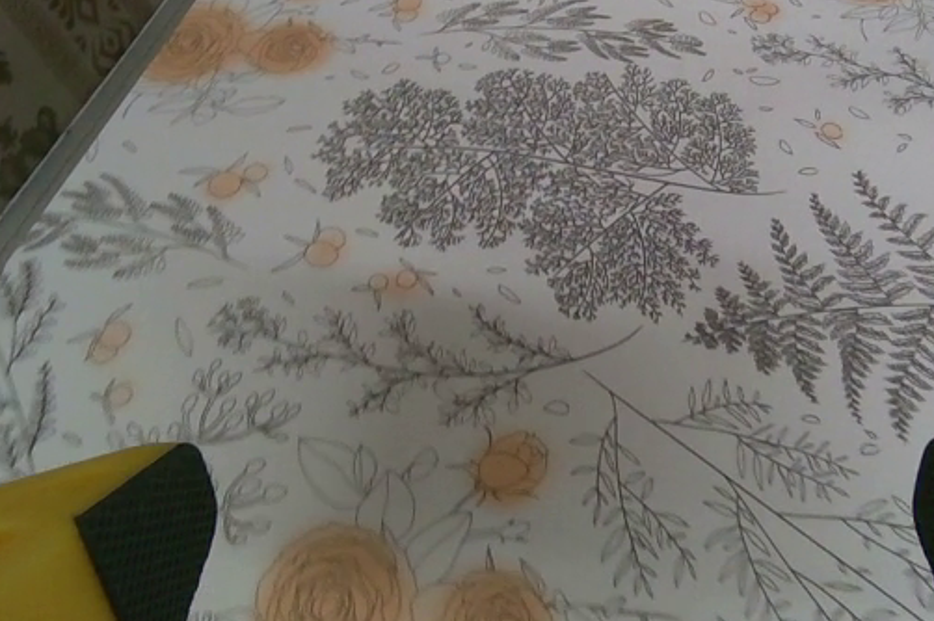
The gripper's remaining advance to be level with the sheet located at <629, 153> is 17.2 centimetres.
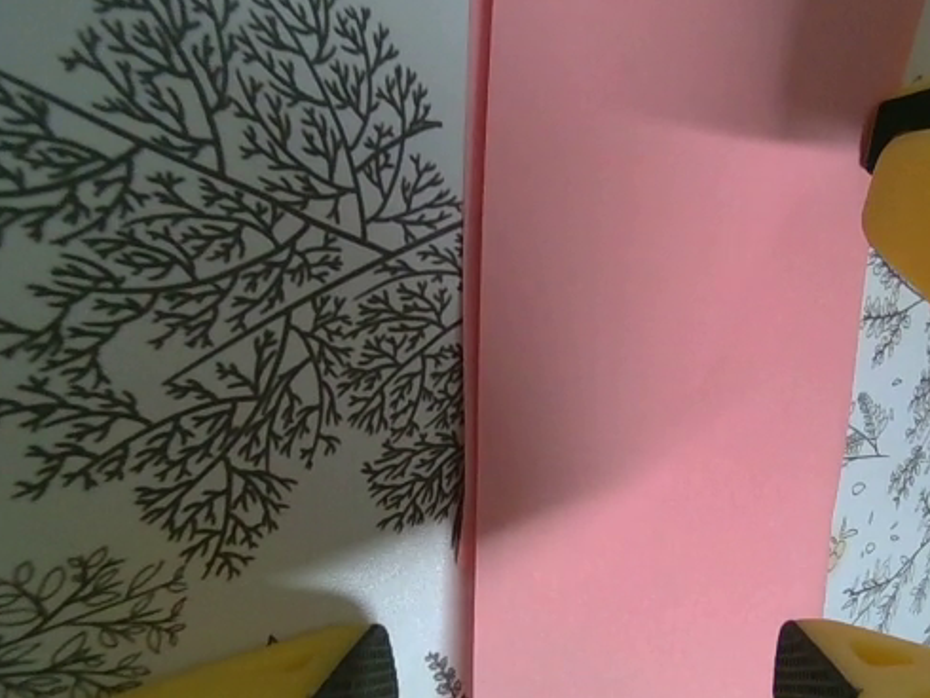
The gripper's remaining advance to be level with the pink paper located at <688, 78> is 4.7 centimetres.
